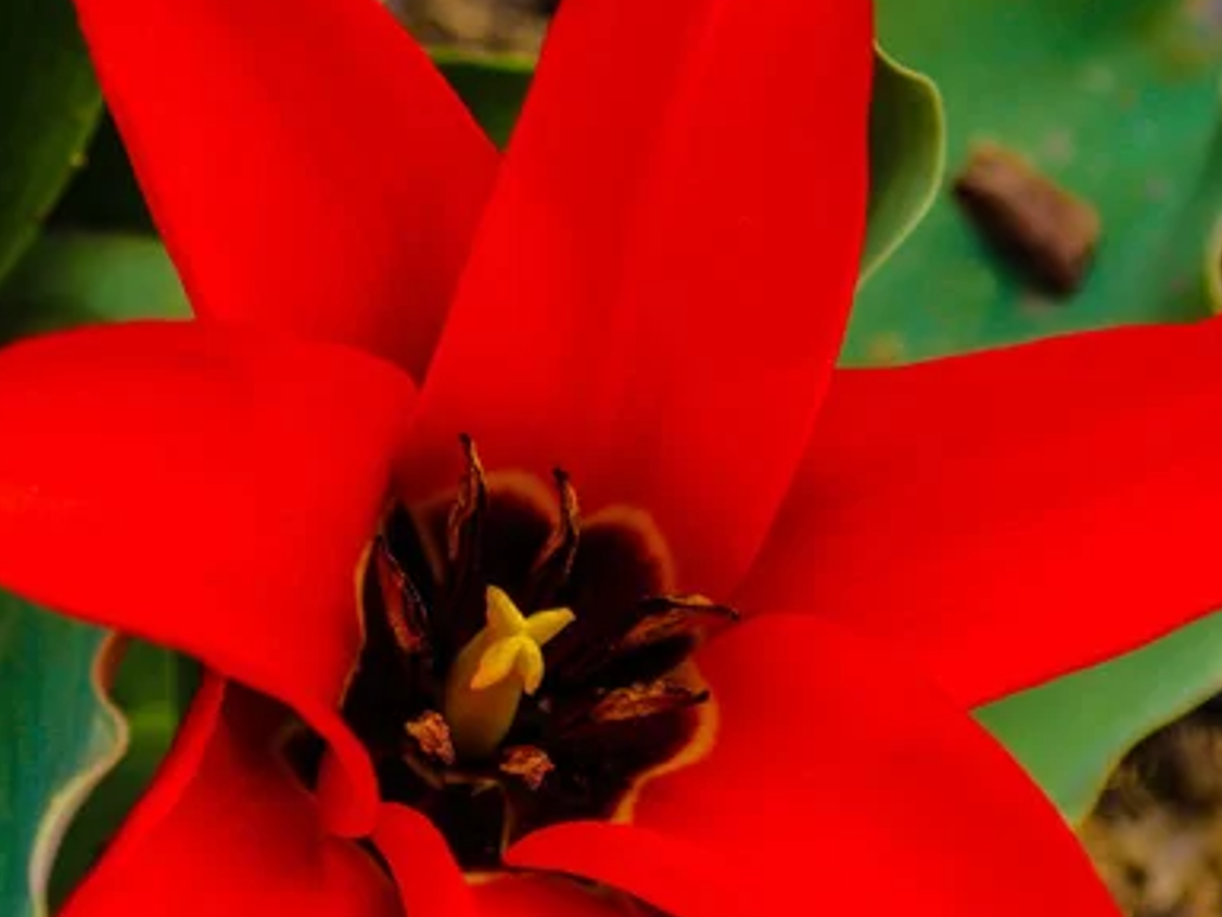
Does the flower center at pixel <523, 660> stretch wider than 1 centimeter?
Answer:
Yes
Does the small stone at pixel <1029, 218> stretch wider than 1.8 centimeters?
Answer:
No
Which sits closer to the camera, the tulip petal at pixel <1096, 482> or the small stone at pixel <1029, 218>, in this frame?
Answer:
The tulip petal is nearer the lens.
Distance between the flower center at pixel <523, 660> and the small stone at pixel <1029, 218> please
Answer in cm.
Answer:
Best guess: 9.4 centimeters.
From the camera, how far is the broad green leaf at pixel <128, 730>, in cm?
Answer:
Estimated at 23.2 centimeters.
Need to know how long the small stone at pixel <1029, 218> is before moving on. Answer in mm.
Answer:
Looks like 15 millimeters.
